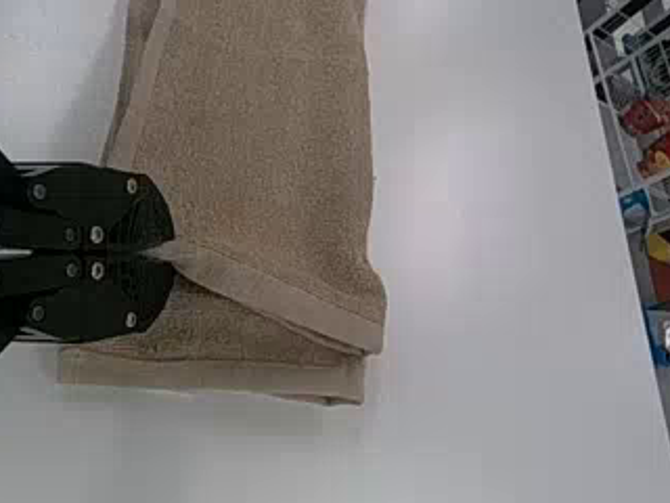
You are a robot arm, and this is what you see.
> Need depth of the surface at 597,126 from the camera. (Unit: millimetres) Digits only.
530
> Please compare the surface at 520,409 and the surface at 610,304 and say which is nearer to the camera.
surface at 520,409
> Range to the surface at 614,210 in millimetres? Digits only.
481
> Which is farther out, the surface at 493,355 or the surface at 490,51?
surface at 490,51
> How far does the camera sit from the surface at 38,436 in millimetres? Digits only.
199
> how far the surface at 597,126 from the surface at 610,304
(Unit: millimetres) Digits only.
230
